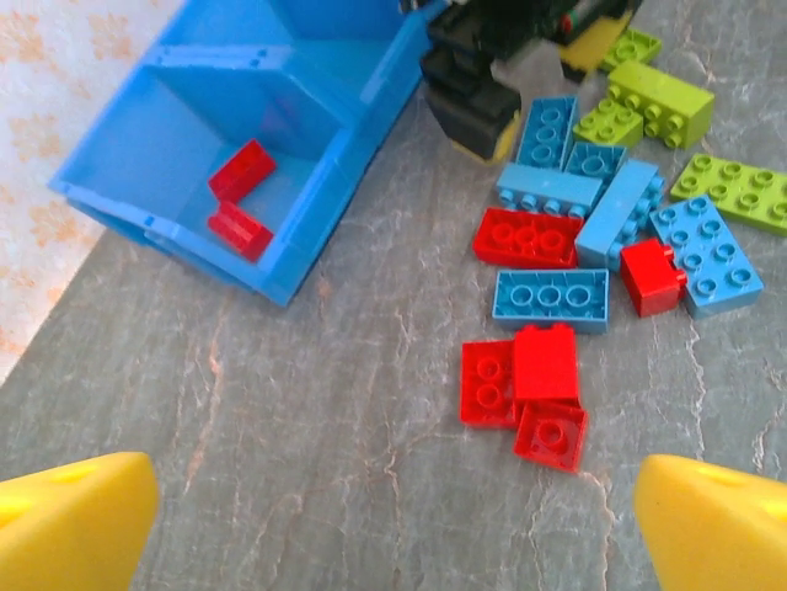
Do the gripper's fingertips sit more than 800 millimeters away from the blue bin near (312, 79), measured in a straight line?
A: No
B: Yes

A

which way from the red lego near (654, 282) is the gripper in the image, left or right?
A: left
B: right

A

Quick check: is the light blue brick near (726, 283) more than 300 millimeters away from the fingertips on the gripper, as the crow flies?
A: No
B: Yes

A

